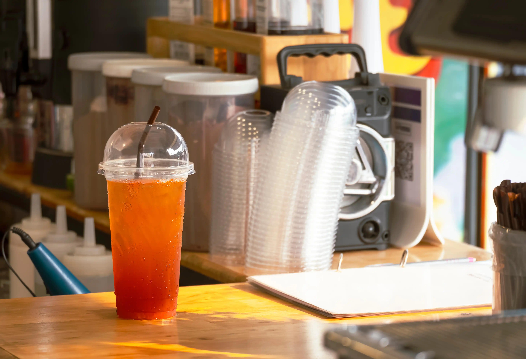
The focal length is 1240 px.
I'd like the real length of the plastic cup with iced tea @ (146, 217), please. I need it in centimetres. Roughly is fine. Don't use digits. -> twenty centimetres
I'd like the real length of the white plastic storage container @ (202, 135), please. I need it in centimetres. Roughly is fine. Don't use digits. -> twenty-three centimetres
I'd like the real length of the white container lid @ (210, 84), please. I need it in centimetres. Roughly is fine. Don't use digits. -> twelve centimetres
